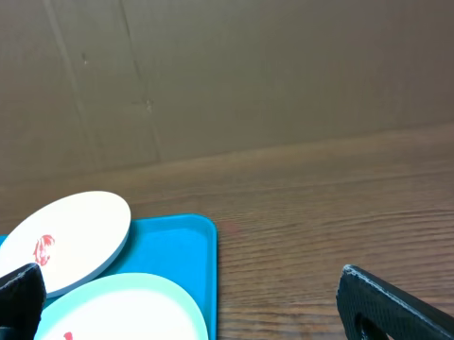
Question: Is the pale mint plate at x=131, y=301 located right or left of the gripper in the camera view?
Answer: Left.

Question: Seen in the photo, is the white plate at x=74, y=231 positioned left or right of the teal tray at x=196, y=237?
Answer: Left.

Question: With respect to the picture, does the white plate at x=74, y=231 head down or up to reach the pale mint plate at x=131, y=301?
Answer: Down.

